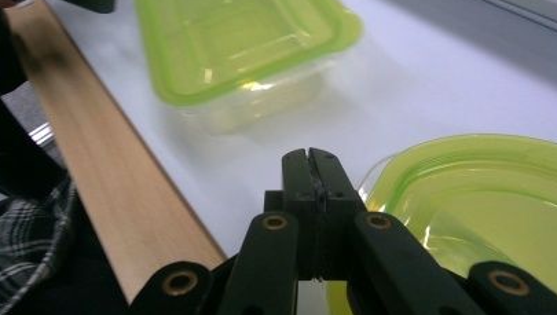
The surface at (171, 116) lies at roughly 21 centimeters from the camera.
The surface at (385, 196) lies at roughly 15 centimeters from the camera.
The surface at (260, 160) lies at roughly 18 centimeters from the camera.
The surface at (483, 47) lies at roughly 19 centimeters from the camera.
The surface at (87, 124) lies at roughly 24 centimeters from the camera.
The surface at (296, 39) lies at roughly 23 centimeters from the camera.
